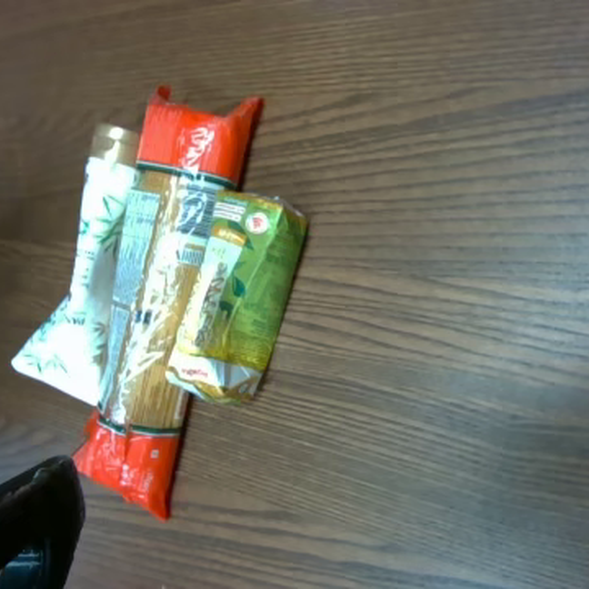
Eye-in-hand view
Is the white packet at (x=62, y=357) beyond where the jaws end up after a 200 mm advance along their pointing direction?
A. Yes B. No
A

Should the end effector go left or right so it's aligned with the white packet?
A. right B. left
B

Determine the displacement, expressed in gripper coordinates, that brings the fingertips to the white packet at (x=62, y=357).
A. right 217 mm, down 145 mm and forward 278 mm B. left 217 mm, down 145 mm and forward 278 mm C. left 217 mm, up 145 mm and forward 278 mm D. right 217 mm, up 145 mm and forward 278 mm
B

